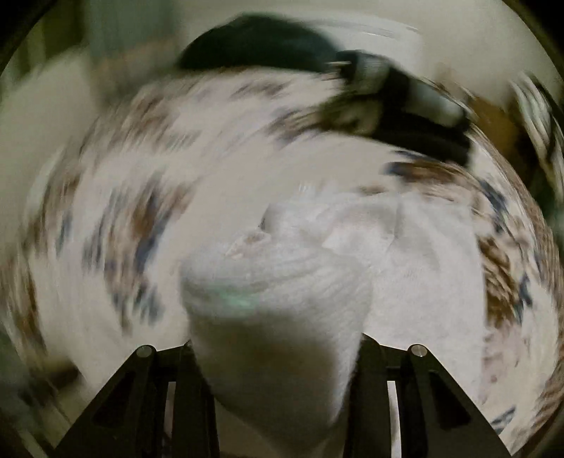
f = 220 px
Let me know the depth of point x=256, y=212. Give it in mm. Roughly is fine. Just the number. 129
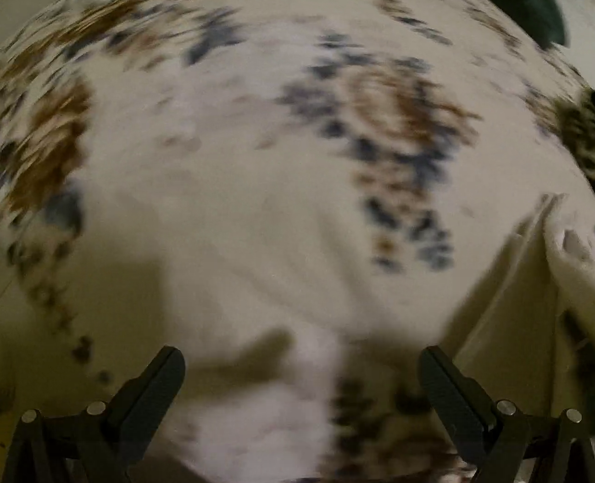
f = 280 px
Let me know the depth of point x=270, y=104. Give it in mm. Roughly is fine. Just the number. 204
